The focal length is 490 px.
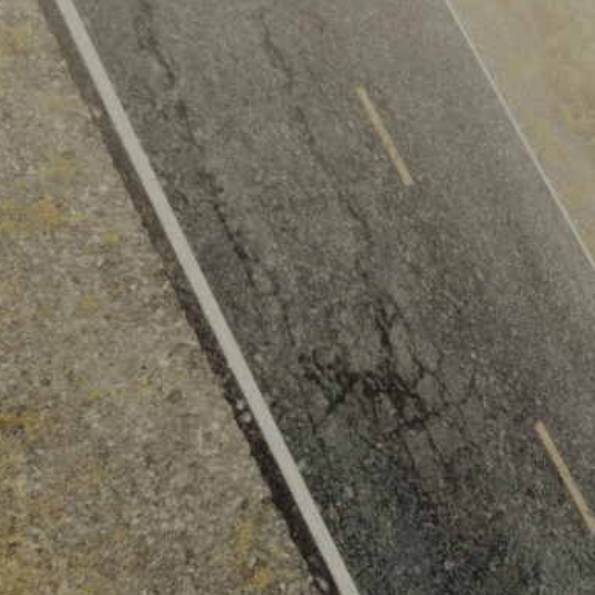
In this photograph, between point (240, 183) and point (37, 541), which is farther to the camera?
point (240, 183)

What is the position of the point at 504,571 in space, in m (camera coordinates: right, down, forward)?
(2.63, 3.47, 5.87)

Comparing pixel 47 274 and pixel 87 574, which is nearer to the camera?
pixel 87 574

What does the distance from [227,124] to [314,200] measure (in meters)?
1.46

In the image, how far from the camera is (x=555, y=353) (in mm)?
7517

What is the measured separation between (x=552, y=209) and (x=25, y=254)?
8481mm

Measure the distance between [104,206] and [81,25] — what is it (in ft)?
7.73

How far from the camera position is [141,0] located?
688cm

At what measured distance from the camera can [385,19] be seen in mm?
8732

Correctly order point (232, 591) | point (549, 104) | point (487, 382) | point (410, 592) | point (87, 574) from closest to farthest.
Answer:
point (87, 574), point (232, 591), point (410, 592), point (487, 382), point (549, 104)

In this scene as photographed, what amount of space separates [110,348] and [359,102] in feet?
16.8

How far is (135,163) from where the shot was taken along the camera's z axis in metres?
6.11

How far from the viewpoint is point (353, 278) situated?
6.55m

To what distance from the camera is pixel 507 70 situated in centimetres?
1030

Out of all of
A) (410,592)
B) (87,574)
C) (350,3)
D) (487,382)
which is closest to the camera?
(87,574)

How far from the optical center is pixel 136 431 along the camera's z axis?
525cm

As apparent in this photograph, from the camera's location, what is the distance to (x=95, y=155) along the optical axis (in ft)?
20.0

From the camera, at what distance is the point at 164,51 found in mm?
6739

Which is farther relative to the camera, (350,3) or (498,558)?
(350,3)

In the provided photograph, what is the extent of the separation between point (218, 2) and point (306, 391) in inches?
221

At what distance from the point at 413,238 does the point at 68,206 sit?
172 inches

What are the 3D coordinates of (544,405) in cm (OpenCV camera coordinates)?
(378, 165, 703)

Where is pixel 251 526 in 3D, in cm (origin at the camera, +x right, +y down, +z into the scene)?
(-45, 240, 528)
